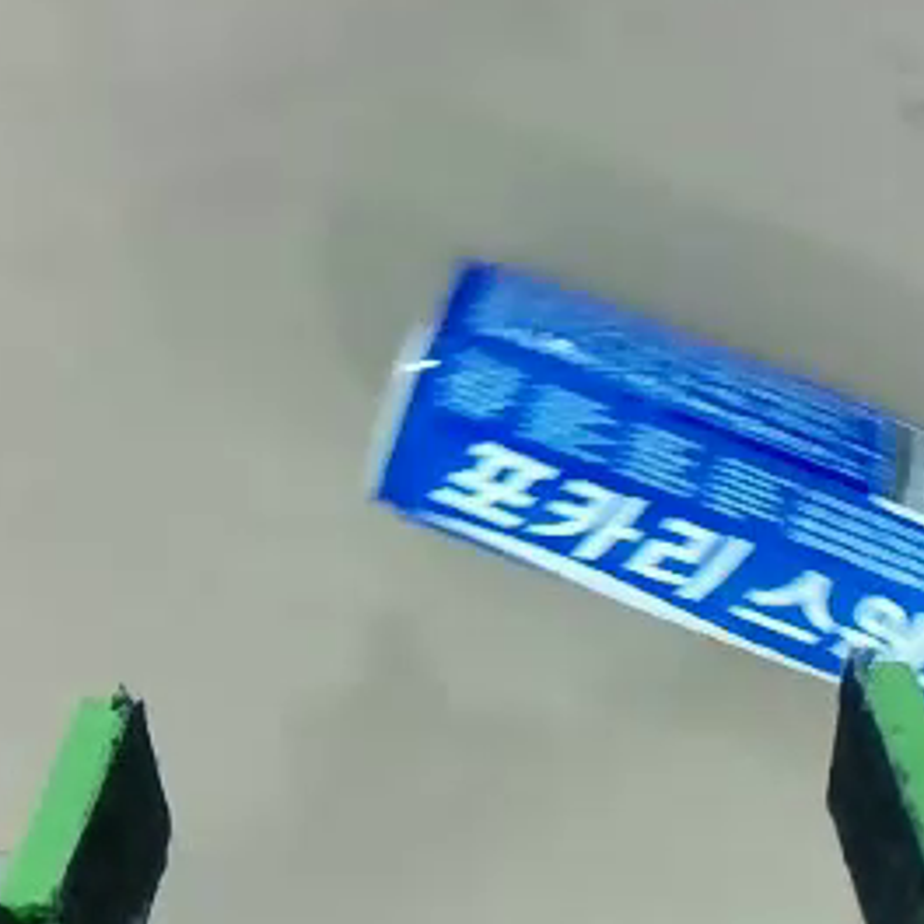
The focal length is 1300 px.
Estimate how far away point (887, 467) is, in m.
0.221
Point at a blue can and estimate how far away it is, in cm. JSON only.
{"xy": [645, 463], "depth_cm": 21.9}
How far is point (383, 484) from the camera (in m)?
0.229
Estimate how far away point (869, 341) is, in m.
0.262
